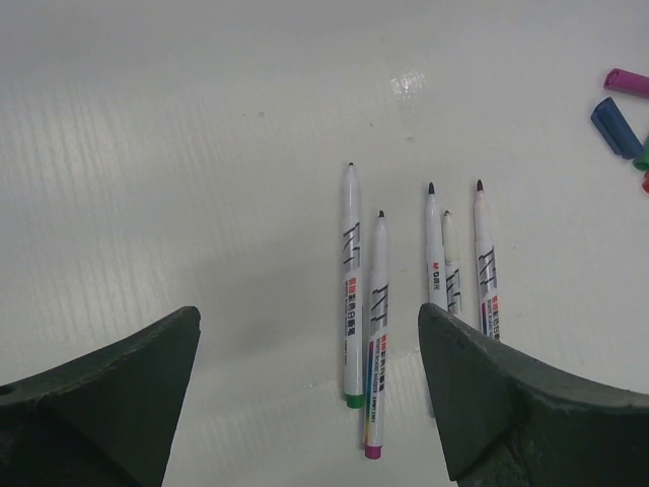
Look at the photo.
**The purple cap at (x=625, y=81) never gets reached by a sideways scan starting at the image centre if the scan goes which way, right or left?**
left

**To keep clear of the blue cap at (x=606, y=117), which way should the gripper head, left or right, from the camera's view?**
left

